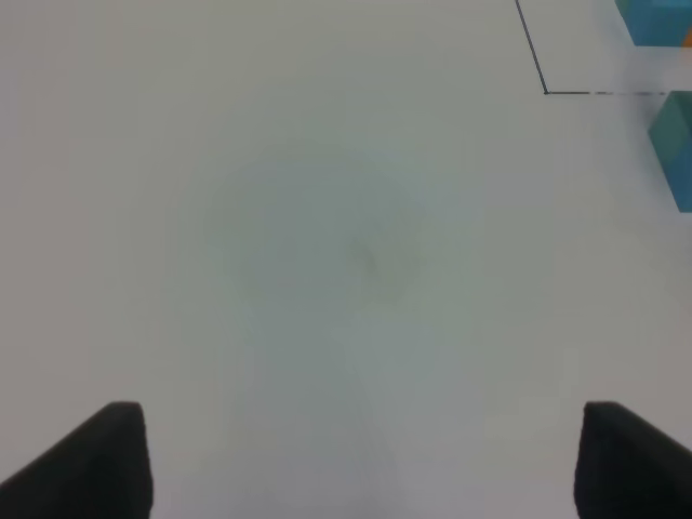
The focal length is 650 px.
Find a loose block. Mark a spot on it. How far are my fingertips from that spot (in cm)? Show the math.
Where the fingertips would meet: pixel (370, 423), depth: about 12.4 cm
Loose block: pixel (675, 147), depth: about 47.7 cm
Forward = object depth - fingertip depth = 47.7 - 12.4 = 35.3 cm
Right of the fingertips: about 23.0 cm
Down from the fingertips: about -11.4 cm
Straight-line distance = sqrt(forward^2 + right^2 + down^2) = sqrt(35.3^2 + 23.0^2 + (-11.4)^2) = 43.6 cm
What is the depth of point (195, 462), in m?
0.340
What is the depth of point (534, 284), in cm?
41.8
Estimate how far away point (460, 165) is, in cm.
47.2
